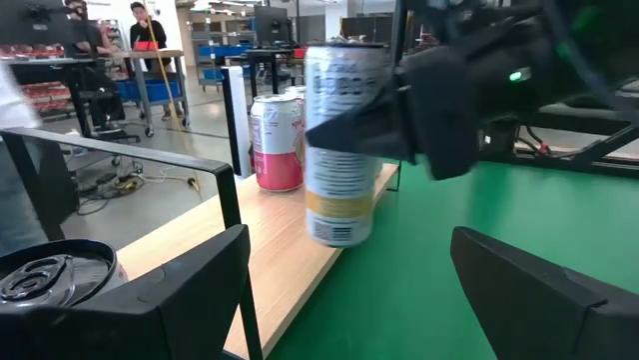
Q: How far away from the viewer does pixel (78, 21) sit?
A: Around 2.726 m
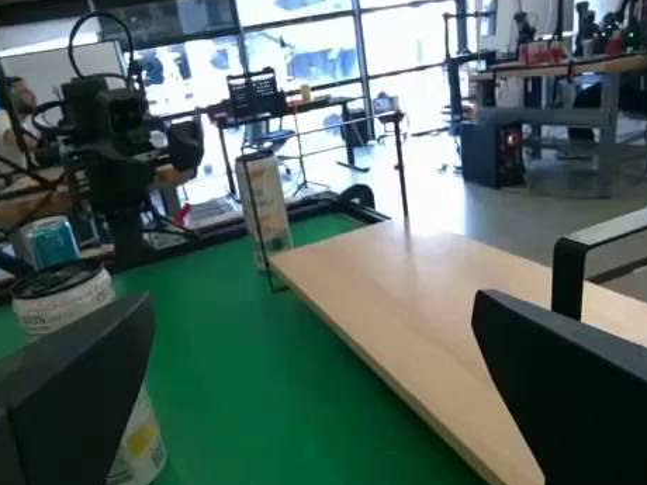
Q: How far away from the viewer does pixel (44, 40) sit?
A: Around 3.445 m
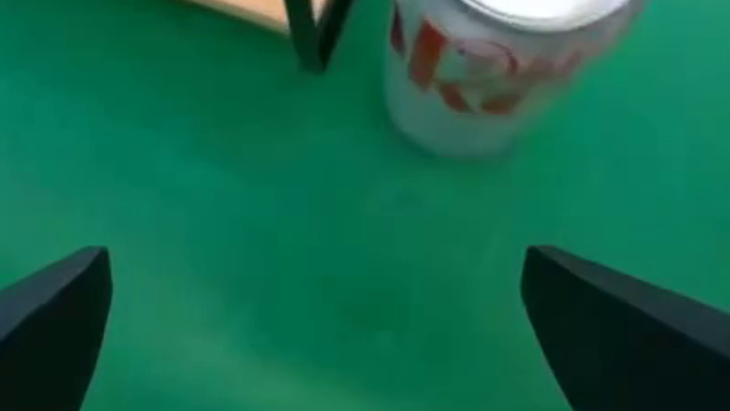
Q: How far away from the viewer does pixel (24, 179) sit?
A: Around 0.275 m
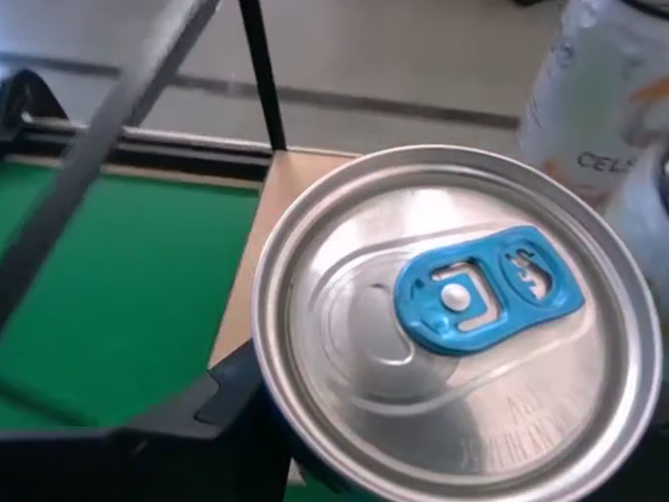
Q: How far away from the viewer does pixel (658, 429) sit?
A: Around 0.057 m
